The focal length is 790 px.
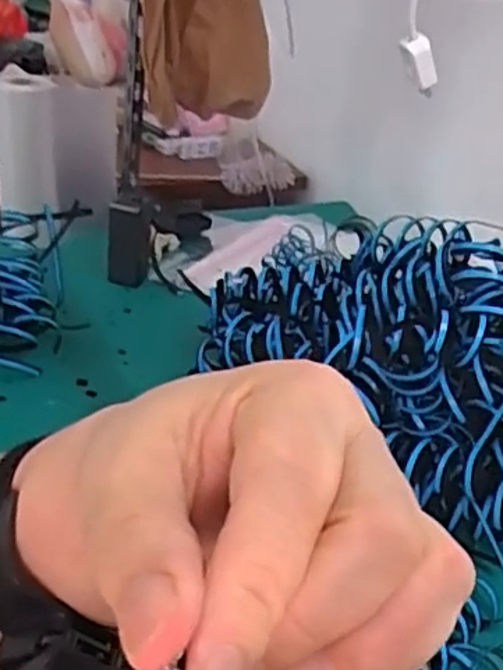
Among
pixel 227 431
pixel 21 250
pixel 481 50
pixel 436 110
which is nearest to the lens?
pixel 227 431

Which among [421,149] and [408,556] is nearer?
[408,556]

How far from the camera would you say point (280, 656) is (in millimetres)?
143

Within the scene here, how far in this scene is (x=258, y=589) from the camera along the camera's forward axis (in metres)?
0.135

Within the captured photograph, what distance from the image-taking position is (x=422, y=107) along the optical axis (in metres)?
1.382

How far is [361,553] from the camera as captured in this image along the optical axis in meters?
0.145

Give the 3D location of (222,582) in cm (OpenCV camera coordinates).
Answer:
(-0.5, 4.3, 13.4)

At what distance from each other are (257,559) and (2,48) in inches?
91.78

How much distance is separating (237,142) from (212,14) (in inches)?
27.64

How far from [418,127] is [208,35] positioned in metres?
0.456

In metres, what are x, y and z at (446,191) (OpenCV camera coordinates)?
(0.378, -0.274, 1.541)

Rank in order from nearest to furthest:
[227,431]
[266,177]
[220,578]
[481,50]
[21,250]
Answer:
[220,578], [227,431], [21,250], [481,50], [266,177]

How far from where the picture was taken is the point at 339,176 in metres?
1.706

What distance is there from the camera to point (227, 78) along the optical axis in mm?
1182

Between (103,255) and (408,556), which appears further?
(103,255)

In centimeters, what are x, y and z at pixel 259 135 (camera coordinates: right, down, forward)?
(2.0, -44.2, 180.1)

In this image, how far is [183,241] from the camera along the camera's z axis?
1362 millimetres

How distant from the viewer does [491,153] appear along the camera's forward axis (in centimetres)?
140.3

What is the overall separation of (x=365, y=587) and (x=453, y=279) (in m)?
0.729

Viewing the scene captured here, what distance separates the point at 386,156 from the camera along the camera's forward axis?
5.060 ft

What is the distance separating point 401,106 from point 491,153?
17.8 centimetres

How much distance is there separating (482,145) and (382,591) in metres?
1.360

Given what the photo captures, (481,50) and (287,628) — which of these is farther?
(481,50)
